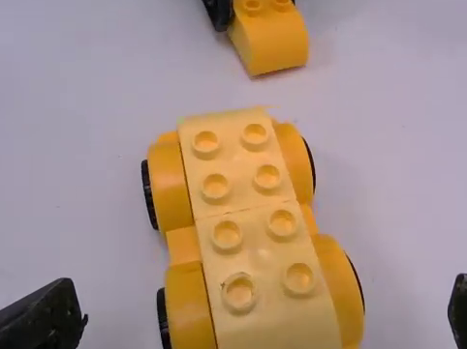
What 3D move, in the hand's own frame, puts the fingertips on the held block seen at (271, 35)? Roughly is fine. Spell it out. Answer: zero centimetres to the right / five centimetres up / twelve centimetres forward
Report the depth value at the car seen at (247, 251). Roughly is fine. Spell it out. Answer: eleven centimetres
